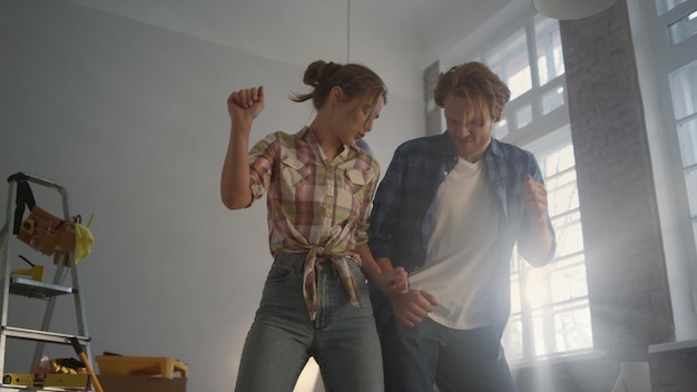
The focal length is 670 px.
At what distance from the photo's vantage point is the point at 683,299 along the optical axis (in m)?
4.50

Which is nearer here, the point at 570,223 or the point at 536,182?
the point at 536,182

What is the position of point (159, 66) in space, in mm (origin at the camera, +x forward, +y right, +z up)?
(6387, -1807, 1242)

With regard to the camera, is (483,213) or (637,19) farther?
(637,19)

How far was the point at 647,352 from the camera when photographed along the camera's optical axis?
4492 mm

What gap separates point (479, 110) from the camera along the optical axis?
5.89 feet

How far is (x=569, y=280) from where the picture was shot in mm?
5559

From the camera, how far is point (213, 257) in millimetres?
6102

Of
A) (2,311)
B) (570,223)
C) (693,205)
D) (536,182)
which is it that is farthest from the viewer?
(570,223)

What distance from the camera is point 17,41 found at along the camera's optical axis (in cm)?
580

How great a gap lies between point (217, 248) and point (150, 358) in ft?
7.02

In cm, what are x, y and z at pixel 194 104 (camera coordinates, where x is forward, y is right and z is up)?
(643, -149, 88)

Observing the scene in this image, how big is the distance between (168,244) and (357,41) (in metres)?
3.24

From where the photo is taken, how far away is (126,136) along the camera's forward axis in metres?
6.04

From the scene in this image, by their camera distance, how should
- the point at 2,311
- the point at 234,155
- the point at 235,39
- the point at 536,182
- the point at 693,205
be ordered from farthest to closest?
the point at 235,39 > the point at 693,205 > the point at 2,311 > the point at 536,182 > the point at 234,155

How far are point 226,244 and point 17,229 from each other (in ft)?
8.47

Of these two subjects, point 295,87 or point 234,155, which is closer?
point 234,155

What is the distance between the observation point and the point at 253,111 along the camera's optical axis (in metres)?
1.49

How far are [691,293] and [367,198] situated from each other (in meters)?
3.68

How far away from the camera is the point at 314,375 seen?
6227mm

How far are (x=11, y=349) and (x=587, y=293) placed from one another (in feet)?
14.9

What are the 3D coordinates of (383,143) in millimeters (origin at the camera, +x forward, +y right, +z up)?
(7430, 391, 589)

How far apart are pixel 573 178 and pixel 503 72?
1844 millimetres
